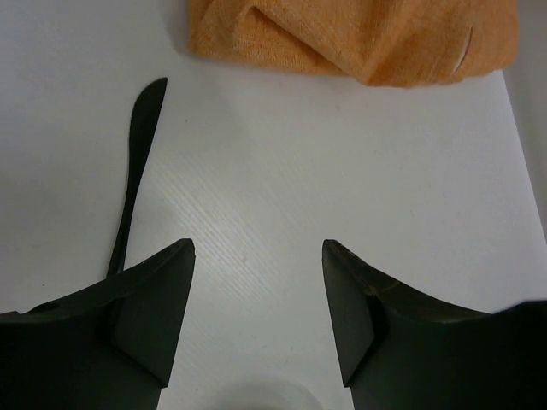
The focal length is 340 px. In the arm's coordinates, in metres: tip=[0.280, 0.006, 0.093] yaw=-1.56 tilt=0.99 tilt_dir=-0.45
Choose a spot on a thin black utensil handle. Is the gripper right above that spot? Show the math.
Thin black utensil handle: pixel (145, 115)
Going straight down, the gripper lands at: (192, 229)
Offset right in the image ≈ -0.029 m
Offset up in the image ≈ 0.071 m
Image right, in the arm's axes = (cos(yaw), sin(yaw)) = (cos(-1.56), sin(-1.56)) = (0.011, -1.000)
Image up, in the arm's axes = (-sin(yaw), cos(yaw)) = (1.000, 0.011)
Move = offset right * image right + offset up * image up = -0.029 * (0.011, -1.000) + 0.071 * (1.000, 0.011) = (0.071, 0.030) m
Goal = tip + move = (0.280, 0.006) + (0.071, 0.030) = (0.351, 0.036) m
Length of the move = sqrt(0.071^2 + 0.030^2) = 0.077 m
Lined up (within 0.02 m)? 0.077 >= 0.02, so no
